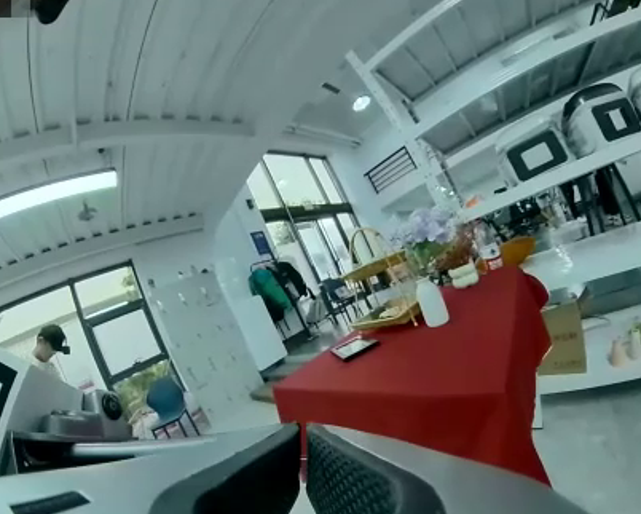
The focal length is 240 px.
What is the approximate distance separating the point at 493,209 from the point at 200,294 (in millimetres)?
3031

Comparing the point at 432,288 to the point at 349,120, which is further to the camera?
the point at 349,120

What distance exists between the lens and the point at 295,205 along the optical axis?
5.383 metres

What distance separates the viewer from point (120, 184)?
2.129 metres

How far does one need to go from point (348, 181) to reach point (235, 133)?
4859 millimetres

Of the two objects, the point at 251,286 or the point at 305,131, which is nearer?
the point at 251,286

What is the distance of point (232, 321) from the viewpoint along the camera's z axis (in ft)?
9.764

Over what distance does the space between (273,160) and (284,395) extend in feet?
18.721

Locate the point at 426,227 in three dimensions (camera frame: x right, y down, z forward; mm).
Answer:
(239, -72, 536)

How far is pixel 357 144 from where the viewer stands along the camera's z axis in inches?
280.11

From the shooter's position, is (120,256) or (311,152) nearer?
(120,256)

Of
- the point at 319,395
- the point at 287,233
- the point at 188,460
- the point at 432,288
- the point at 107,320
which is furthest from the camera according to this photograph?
the point at 287,233

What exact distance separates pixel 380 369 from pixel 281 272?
3466mm

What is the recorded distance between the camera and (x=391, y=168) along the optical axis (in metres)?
6.680

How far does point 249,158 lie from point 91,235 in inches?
90.51

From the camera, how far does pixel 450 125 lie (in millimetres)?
1060

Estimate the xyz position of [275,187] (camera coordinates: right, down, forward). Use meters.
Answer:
(-0.955, -1.505, 5.190)

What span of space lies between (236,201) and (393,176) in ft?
14.430

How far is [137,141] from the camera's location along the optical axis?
1.661m

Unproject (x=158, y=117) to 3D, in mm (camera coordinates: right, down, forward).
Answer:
(-1335, -1258, 1761)

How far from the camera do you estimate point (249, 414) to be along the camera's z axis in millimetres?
2250

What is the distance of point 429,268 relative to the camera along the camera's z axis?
57.8cm

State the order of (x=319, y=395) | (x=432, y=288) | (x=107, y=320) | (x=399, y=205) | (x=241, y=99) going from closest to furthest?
(x=319, y=395) < (x=432, y=288) < (x=241, y=99) < (x=107, y=320) < (x=399, y=205)
